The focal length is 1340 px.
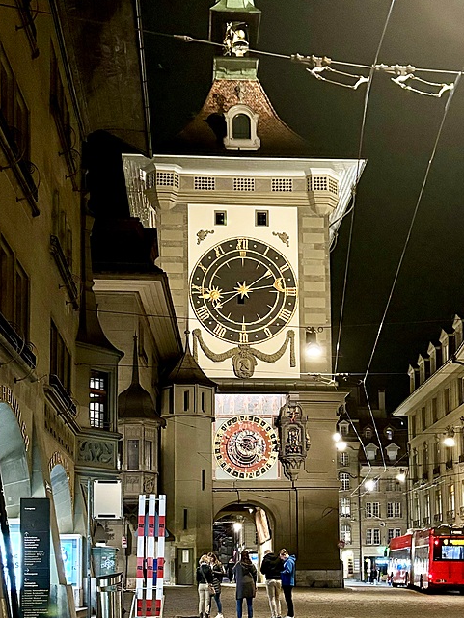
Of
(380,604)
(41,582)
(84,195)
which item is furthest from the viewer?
(380,604)

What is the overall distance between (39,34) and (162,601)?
12.9m

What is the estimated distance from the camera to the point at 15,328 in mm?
19946

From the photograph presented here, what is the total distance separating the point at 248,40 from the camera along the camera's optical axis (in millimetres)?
72307

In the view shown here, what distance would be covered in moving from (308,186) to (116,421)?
33.7 meters

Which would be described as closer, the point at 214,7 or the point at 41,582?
the point at 41,582

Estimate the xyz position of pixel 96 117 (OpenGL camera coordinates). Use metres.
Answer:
(-3.20, 4.55, -31.89)

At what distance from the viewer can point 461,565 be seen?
53476 millimetres

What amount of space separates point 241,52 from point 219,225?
141 ft

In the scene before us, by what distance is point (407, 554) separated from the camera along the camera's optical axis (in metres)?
65.8

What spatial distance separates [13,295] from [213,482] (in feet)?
146

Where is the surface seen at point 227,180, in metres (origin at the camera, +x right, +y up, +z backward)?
(-0.24, 6.29, -65.81)

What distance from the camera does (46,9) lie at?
2386 cm

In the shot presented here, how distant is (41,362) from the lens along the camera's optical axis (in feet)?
74.1

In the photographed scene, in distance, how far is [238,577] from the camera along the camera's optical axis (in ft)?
96.9

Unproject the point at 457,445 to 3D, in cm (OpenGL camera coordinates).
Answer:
(1281, -778, -7611)

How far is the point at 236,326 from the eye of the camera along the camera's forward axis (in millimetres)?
64990

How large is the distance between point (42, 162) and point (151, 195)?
41693mm

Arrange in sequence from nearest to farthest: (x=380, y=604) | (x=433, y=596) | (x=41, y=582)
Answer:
(x=41, y=582) → (x=380, y=604) → (x=433, y=596)

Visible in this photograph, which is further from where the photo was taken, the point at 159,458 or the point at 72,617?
the point at 159,458

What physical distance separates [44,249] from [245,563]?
405 inches

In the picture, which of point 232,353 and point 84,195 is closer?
point 84,195

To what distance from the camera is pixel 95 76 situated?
96.5 feet
